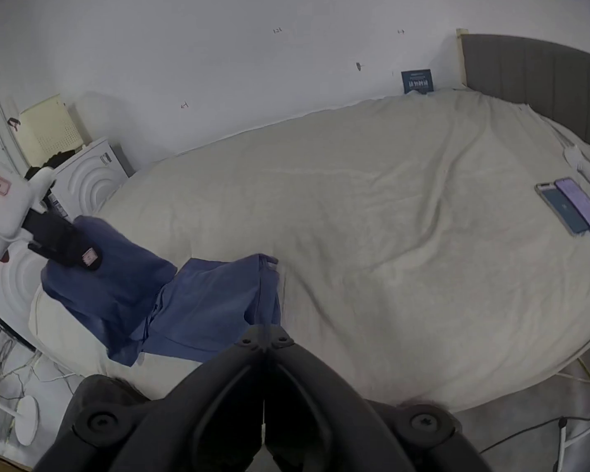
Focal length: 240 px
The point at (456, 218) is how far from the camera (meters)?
0.326 meters.

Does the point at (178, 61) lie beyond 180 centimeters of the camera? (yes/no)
No.

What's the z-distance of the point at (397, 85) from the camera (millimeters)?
1002 millimeters.

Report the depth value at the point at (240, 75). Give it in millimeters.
1018 millimeters.

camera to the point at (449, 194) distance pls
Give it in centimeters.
36.8 centimeters.

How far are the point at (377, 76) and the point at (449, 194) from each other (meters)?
0.972 meters.

